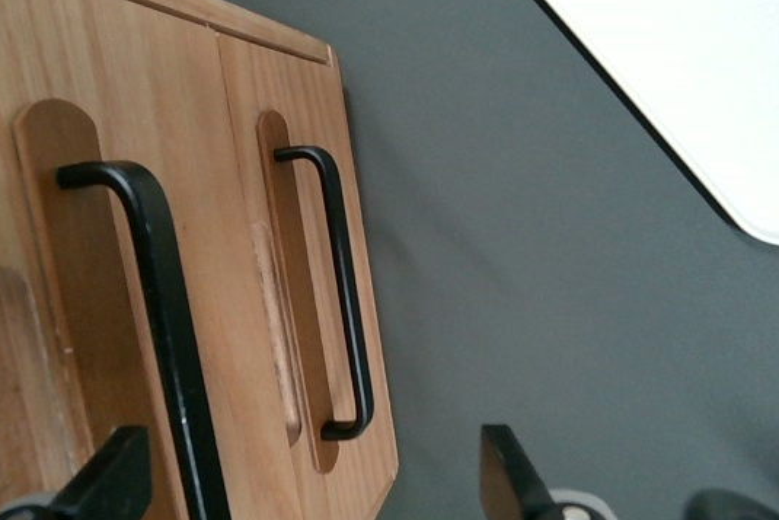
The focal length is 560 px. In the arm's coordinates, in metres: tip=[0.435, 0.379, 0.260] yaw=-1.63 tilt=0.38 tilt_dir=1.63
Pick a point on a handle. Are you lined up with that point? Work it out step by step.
Handle: pixel (335, 430)
Going straight down, the gripper lands at: (473, 250)
Offset right in the picture ~ -0.055 m
Offset up in the picture ~ -0.083 m
Picture right, in the arm's axes = (cos(yaw), sin(yaw)) = (cos(-1.63), sin(-1.63)) = (-0.059, -0.998)
Picture up, in the arm's axes = (-sin(yaw), cos(yaw)) = (0.998, -0.059)
Move = offset right * picture right + offset up * picture up = -0.055 * (-0.059, -0.998) + (-0.083) * (0.998, -0.059) = (-0.080, 0.060) m
New position = tip + move = (0.435, 0.379) + (-0.080, 0.060) = (0.355, 0.439) m
Distance to move = sqrt((-0.080)**2 + 0.060**2) = 0.100 m
Lined up (within 0.02 m)? 0.100 >= 0.02, so no
